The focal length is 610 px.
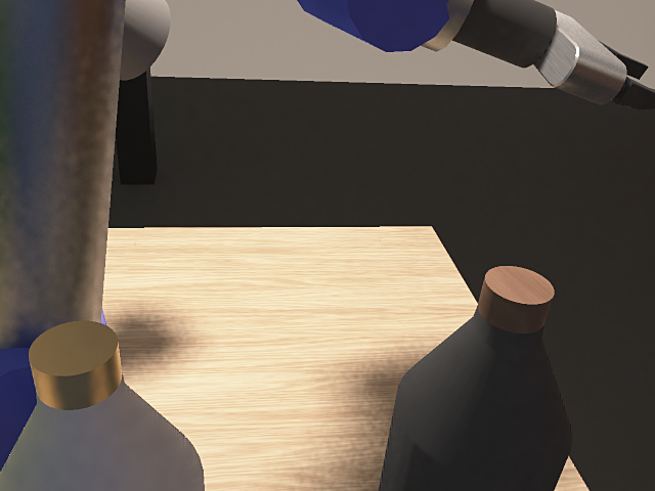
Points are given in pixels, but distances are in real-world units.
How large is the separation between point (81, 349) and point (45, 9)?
153 mm

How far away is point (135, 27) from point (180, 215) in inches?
93.66

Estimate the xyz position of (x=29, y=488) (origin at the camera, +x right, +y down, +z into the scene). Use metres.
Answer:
(-0.108, 0.088, 0.219)

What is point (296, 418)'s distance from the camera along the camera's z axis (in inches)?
23.88

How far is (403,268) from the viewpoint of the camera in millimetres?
862

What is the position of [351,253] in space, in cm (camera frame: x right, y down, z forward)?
(3.5, 1.1, 88.6)

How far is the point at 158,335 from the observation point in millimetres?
697

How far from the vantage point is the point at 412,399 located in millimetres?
303

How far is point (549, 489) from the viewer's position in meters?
0.294

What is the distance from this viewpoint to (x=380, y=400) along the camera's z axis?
0.638 metres

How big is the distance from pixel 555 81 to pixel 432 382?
0.271 m

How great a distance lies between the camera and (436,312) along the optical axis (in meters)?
0.779

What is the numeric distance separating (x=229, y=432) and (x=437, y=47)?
1.286ft

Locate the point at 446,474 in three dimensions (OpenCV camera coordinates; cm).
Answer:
(5.5, 10.6, 28.5)

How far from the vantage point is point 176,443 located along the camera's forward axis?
255 mm

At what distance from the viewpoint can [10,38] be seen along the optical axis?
0.268 m
